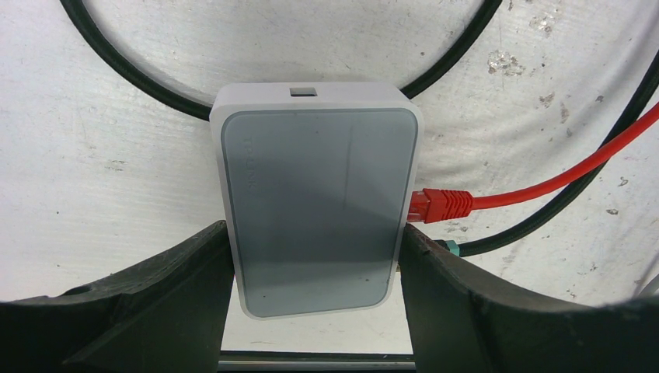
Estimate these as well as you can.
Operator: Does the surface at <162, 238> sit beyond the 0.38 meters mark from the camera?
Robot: No
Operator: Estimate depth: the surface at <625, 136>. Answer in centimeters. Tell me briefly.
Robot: Relative to the camera, the surface at <625, 136> sits at a depth of 16.1 centimeters.
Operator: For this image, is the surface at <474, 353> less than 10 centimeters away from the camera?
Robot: Yes
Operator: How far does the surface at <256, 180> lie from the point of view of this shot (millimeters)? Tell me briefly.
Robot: In camera coordinates, the surface at <256, 180> has a depth of 114 millimeters.
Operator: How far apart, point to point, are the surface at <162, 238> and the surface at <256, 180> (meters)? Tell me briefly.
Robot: A string stretched from the surface at <162, 238> to the surface at <256, 180> would measure 0.104 meters.
